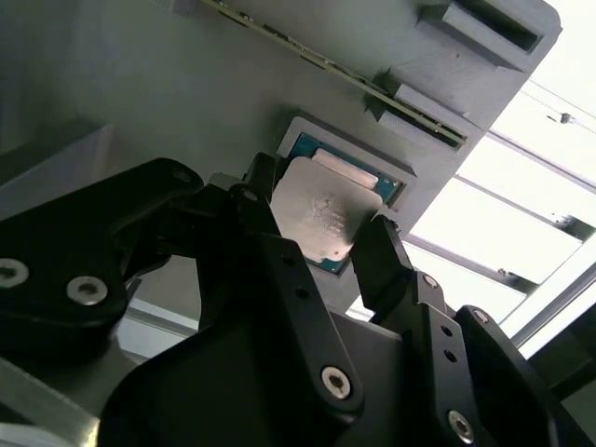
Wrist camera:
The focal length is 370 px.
What depth would a depth sensor at the camera report for the cpu at 321,199? Measure in cm. Just the number.
Answer: 15.4
Range to pixel 336,345? Measure in cm. Just the number.
Answer: 7.0
Given pixel 446,305 and the grey fixture plate at 141,84, return the one closer to the camera.
Answer: pixel 446,305
Check whether the distance from the camera to pixel 50,131 is below 20 cm.
Answer: Yes
